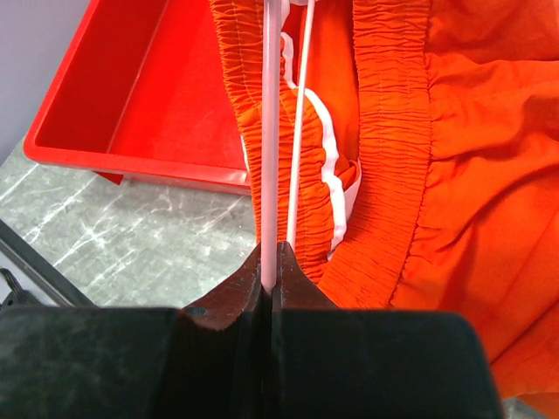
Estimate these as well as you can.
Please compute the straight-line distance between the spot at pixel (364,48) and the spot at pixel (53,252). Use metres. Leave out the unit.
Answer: 0.370
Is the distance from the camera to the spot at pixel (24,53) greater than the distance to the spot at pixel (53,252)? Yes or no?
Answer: yes
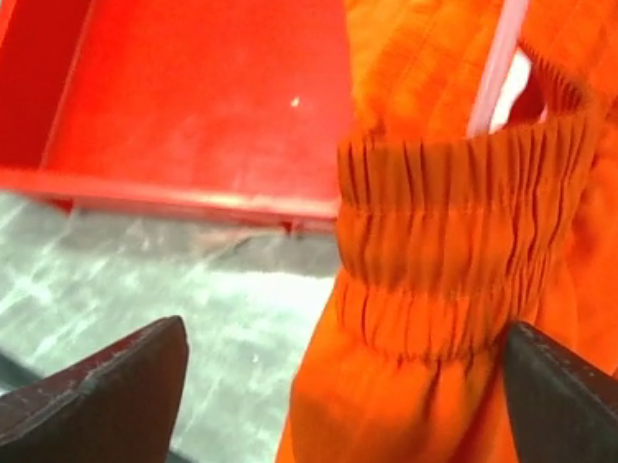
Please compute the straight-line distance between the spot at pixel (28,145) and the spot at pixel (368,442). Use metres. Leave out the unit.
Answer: 0.465
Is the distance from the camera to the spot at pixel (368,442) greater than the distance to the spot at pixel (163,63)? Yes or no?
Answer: no
